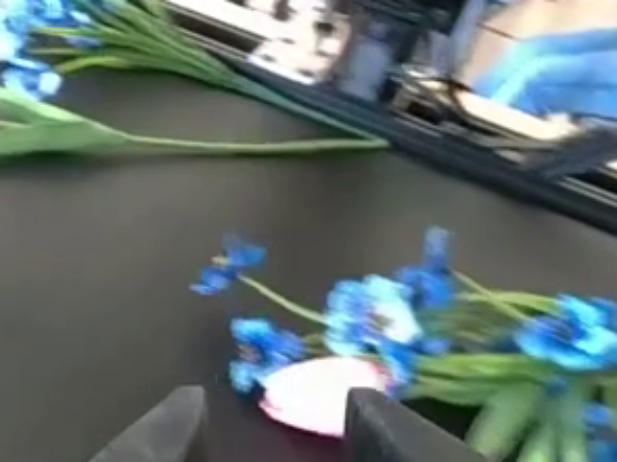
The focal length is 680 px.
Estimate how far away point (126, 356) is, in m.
0.283
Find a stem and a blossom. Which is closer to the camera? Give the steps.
Stem: pixel (275, 297), depth ≈ 33.4 cm
Blossom: pixel (266, 343), depth ≈ 28.9 cm
Comparison: 28.9 < 33.4
Closer: blossom
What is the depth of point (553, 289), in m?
0.408
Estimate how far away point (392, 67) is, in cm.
48.3
